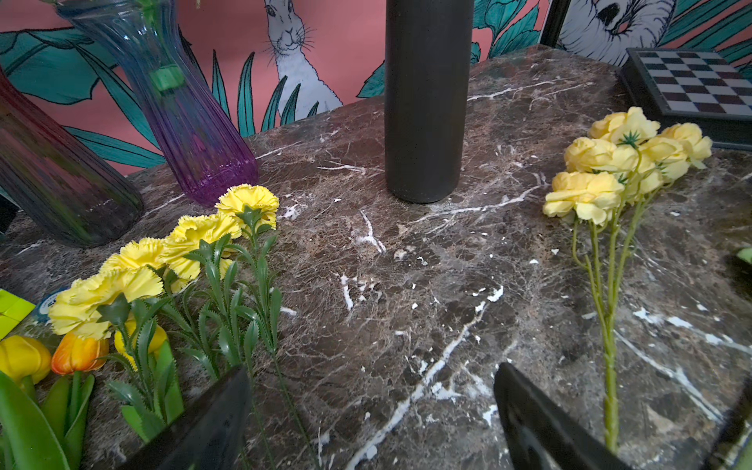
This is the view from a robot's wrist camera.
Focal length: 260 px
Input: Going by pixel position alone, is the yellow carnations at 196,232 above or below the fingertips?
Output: The yellow carnations at 196,232 appears above the fingertips in the image.
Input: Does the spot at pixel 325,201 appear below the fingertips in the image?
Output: No.
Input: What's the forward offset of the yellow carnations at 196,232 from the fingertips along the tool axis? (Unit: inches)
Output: Around 6.8 in forward.
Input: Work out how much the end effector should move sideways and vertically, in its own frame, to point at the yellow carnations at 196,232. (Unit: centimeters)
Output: You'd move 17.4 cm to the left and 3.5 cm down.
